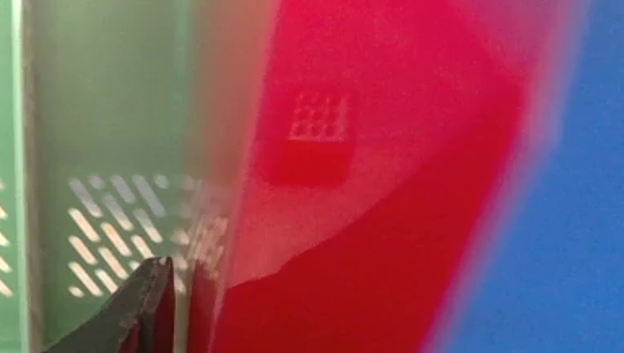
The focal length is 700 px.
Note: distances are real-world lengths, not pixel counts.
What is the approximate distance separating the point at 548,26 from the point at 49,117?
0.684 ft

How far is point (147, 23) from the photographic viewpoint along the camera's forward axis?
0.30 m

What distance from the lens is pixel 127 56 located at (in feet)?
1.00

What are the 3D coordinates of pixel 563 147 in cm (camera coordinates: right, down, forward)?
(7.3, -0.9, 22.1)

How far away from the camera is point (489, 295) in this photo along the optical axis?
234mm

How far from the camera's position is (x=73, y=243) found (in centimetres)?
35.8

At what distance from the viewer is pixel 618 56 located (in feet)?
0.69

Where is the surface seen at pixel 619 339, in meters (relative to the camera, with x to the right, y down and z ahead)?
(0.084, 0.045, 0.206)

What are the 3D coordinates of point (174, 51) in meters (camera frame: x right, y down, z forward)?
(-0.062, -0.056, 0.313)

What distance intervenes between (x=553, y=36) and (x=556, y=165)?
0.128 feet

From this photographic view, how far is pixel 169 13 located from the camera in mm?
302

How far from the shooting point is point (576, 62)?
219 millimetres

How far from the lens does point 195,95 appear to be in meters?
0.32

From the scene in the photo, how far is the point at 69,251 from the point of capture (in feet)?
1.18
